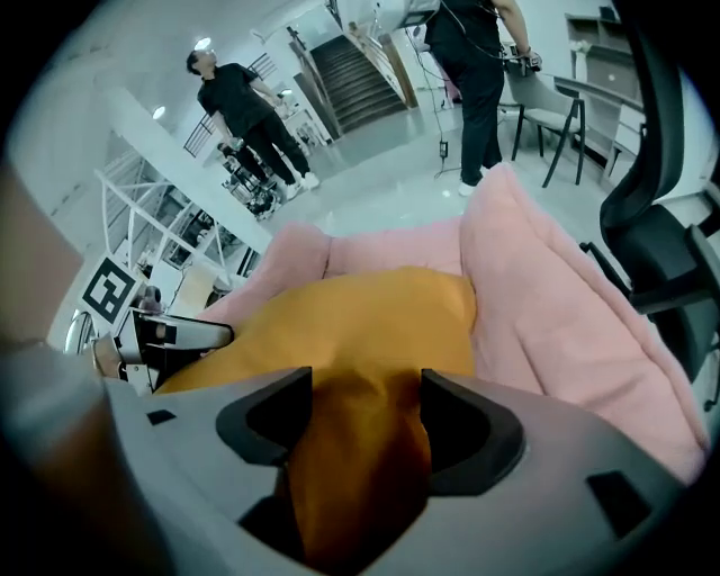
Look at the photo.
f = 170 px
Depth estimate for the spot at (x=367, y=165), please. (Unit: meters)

I'd say 1.258 meters.

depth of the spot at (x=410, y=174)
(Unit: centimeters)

130.4 centimeters.

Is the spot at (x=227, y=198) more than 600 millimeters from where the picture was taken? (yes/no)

yes

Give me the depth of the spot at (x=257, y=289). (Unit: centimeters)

I'd estimate 35.6 centimeters.

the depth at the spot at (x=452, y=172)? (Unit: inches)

That's 42.9 inches.

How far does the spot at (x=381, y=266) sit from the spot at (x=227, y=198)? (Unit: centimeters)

About 194.2 centimeters apart.

